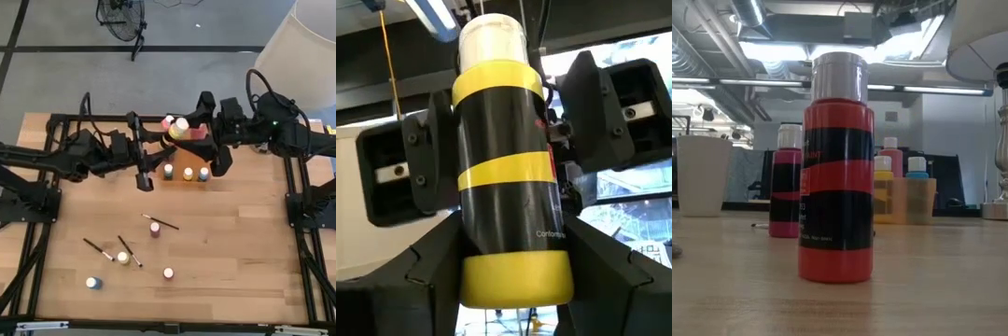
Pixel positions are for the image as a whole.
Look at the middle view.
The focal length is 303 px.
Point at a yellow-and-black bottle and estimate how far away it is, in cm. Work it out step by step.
Pixel: (506, 160)
Edge pixels: (458, 163), (551, 159)
Size in the image = √((551 - 458)² + (163 - 159)²) = 93 px
Actual size ≈ 3.0 cm
Depth = focal length × actual size / size in the image = 303 × 3.0 / 93 = 9.8 cm
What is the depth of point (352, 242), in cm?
40.1
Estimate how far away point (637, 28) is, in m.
2.975
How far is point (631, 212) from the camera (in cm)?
322.3
